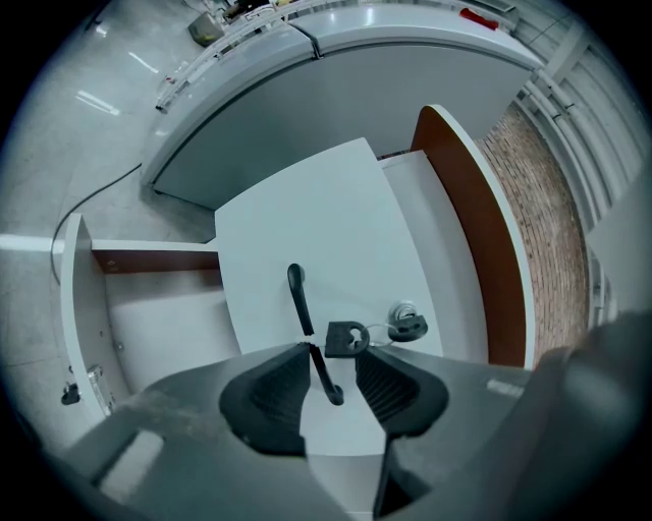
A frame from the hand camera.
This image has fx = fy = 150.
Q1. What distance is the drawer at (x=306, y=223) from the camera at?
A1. 4.3 in

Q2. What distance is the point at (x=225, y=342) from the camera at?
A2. 8.0 in

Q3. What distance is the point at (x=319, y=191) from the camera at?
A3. 4.3 in

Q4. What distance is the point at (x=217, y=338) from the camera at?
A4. 8.1 in

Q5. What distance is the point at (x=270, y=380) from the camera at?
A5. 1.8 in

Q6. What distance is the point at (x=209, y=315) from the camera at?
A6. 8.4 in

